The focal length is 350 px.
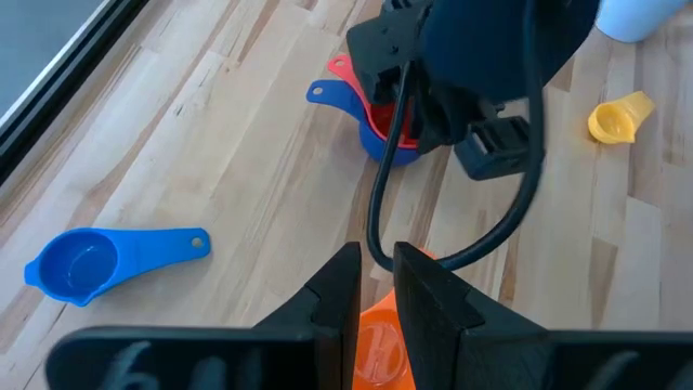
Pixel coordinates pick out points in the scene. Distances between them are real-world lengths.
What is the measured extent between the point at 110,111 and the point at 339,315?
41.5 centimetres

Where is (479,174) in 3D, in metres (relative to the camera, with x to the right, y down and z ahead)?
(0.081, -0.014, 0.218)

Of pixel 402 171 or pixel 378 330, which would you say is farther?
pixel 402 171

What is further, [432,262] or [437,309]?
[432,262]

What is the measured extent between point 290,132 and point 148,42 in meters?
0.200

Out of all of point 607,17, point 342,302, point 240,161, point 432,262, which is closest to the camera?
point 342,302

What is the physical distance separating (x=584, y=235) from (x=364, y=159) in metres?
0.264

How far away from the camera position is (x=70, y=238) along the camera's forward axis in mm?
298

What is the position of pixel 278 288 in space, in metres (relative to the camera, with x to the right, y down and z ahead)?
(-0.067, 0.086, 0.334)

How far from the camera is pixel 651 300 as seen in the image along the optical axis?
0.380m

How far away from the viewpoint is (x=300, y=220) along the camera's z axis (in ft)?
1.178

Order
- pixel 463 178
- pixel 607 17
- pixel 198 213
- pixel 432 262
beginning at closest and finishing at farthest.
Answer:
pixel 432 262
pixel 198 213
pixel 463 178
pixel 607 17

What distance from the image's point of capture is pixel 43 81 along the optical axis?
1.162ft

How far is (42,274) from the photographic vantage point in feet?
0.927

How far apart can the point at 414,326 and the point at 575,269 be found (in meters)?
0.380

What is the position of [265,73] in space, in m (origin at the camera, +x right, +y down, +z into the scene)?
(-0.098, -0.147, 0.412)

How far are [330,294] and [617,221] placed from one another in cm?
46.4

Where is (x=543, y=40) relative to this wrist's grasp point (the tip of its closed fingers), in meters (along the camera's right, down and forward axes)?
(0.065, -0.080, 0.024)

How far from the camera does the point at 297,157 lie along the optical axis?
0.382 metres

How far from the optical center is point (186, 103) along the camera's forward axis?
38.6 cm

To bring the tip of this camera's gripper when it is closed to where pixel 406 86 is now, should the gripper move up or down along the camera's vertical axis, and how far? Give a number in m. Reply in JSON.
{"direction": "up", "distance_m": 0.089}

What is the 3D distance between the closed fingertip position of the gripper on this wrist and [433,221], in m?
0.280

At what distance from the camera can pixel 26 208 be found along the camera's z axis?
0.328 meters

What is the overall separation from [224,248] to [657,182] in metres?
0.519

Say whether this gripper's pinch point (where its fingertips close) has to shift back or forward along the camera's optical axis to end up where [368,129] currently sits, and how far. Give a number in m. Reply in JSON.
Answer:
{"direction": "forward", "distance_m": 0.228}

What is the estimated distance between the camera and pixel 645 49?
509mm

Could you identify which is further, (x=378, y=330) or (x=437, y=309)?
(x=378, y=330)
